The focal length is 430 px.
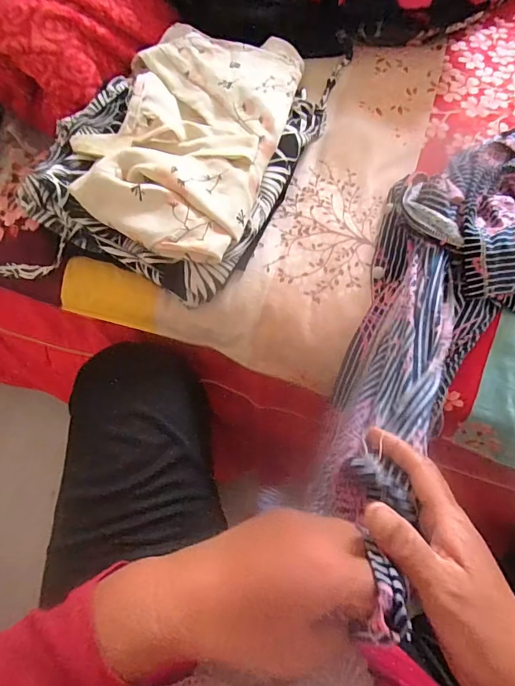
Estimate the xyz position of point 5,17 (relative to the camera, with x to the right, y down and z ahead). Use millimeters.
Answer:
(-247, -320, 422)

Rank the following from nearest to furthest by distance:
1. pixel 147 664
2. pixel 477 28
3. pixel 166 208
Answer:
pixel 147 664
pixel 166 208
pixel 477 28

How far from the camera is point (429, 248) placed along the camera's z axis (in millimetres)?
408

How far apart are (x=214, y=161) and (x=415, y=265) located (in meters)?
0.224

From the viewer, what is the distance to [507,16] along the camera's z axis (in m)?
0.601

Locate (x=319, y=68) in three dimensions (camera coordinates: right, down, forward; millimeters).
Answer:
(82, -365, 571)

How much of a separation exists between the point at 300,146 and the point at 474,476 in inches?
16.09

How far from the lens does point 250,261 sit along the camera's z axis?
1.475 feet

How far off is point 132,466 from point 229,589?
0.207 m

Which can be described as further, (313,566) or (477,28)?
(477,28)

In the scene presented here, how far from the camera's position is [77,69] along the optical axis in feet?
1.490

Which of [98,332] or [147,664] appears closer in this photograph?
[147,664]

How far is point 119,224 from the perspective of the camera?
15.82 inches

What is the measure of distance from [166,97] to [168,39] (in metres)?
0.087

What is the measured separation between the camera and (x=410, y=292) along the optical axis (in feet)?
1.267

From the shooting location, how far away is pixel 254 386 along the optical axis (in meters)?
0.500

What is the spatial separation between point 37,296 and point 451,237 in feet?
1.444

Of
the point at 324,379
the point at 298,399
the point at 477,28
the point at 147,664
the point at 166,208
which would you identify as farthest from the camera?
the point at 477,28

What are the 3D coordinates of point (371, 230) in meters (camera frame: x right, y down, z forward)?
(0.123, -0.121, 0.465)

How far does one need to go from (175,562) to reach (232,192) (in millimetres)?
329

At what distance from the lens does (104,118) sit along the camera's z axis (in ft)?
1.524

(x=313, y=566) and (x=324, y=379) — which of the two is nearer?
(x=313, y=566)

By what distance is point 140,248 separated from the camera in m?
0.420
